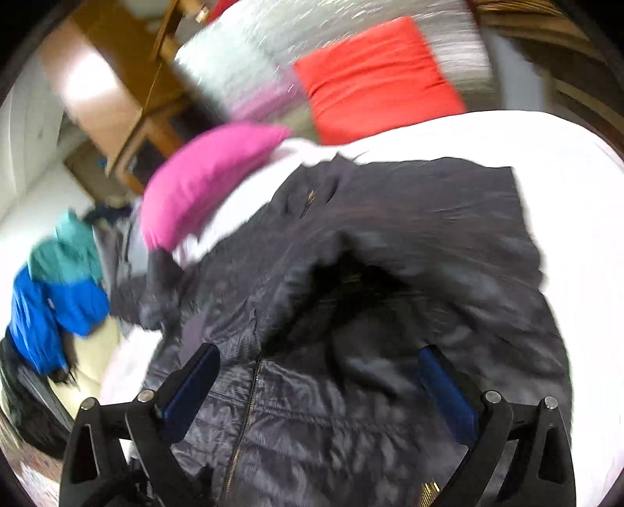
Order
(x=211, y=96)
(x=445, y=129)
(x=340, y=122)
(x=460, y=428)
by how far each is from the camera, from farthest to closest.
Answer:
1. (x=211, y=96)
2. (x=340, y=122)
3. (x=445, y=129)
4. (x=460, y=428)

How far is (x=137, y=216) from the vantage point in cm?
55.6

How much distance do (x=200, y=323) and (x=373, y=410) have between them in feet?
0.772

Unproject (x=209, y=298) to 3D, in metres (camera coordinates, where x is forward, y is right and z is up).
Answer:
(0.294, -0.143, -0.031)

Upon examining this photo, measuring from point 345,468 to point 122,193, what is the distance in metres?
1.213

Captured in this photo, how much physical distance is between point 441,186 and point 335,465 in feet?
0.772

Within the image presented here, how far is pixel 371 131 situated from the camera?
0.449 meters

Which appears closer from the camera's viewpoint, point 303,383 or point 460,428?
point 460,428

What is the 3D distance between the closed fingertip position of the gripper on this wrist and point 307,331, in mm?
57

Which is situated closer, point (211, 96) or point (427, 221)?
point (427, 221)

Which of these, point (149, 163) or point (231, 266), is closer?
point (231, 266)

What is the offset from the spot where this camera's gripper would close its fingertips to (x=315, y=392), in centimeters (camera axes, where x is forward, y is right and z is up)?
(1.7, -0.2, -4.2)

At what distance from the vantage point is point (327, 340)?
0.170 metres

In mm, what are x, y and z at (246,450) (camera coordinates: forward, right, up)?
(140, -54, -133)

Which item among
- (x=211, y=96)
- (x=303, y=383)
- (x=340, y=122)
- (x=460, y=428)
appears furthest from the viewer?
(x=211, y=96)

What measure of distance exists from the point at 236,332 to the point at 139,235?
0.549 m

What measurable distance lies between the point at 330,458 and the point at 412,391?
2.51 inches

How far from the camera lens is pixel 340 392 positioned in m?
0.138

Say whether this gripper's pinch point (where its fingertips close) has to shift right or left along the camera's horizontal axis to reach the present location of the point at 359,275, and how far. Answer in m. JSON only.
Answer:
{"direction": "right", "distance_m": 0.033}

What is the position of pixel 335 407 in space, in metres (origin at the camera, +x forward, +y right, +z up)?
(0.133, 0.012, -0.082)

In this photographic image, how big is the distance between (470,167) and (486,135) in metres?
0.148

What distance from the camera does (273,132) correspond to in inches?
15.42

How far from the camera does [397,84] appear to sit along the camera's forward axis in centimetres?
39.4

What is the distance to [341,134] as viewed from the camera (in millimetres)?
484

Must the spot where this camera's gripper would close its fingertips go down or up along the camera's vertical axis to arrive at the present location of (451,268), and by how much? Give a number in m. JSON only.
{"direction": "up", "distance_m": 0.041}

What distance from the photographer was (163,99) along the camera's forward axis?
0.561 metres

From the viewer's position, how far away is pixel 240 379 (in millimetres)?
187
